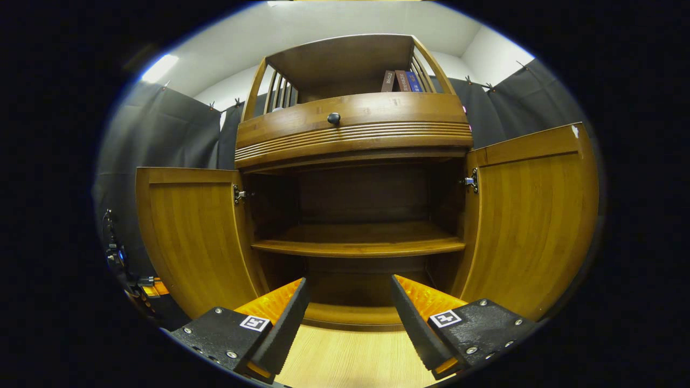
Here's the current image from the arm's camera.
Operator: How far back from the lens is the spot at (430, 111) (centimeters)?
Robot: 28.3 cm
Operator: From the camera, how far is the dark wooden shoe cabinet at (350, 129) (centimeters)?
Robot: 31.3 cm
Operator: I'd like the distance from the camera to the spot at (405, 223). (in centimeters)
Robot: 62.5 cm
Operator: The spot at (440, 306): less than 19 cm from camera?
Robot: yes
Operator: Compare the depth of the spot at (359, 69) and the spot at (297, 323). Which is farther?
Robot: the spot at (359, 69)
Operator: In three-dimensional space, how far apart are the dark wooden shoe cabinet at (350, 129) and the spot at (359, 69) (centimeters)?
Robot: 60.9 cm
